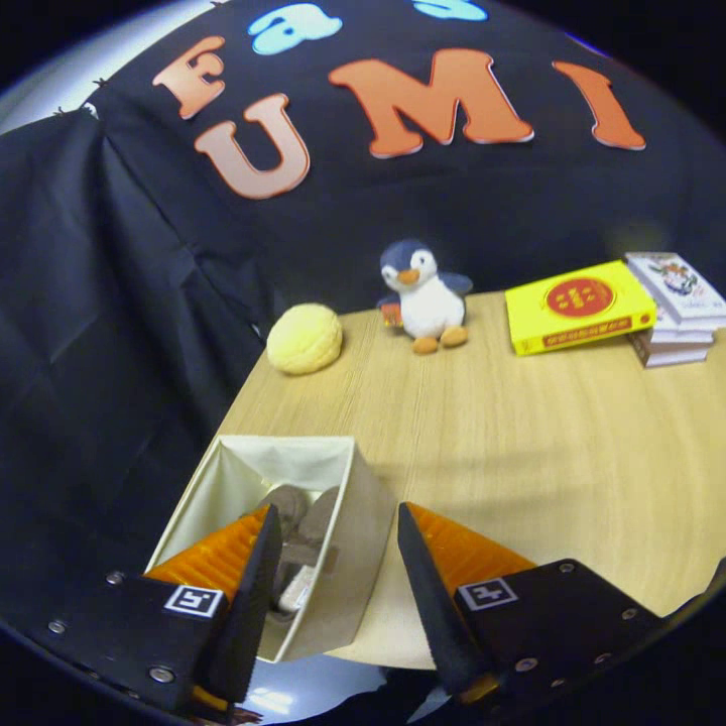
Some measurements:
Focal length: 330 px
Q1. Towing the yellow round plush at column 305, row 339 and the yellow book at column 578, row 306 away from the lens together, is the yellow round plush at column 305, row 339 the trailing one?
[a] no [b] yes
A1. a

Q2. After a horizontal flip of the picture, which one should I tell a viewer is the rightmost, the yellow round plush at column 305, row 339 or the toy penguin at column 426, row 295?
[a] the toy penguin [b] the yellow round plush
A2. b

Q3. After turning this image a quarter turn counterclockwise, is the yellow round plush at column 305, row 339 above or below the yellow book at column 578, row 306?
[a] below [b] above
A3. a

Q4. To push the toy penguin at column 426, row 295 away from the yellow book at column 578, row 306, should I put my hand on the right or left side of the toy penguin at column 426, row 295, as seen from the camera?
[a] left [b] right
A4. b

Q5. If this photo were converted to a disparity image with closer points shown lighter, which would be darker, the yellow round plush at column 305, row 339 or the yellow book at column 578, row 306?
[a] the yellow round plush [b] the yellow book
A5. a

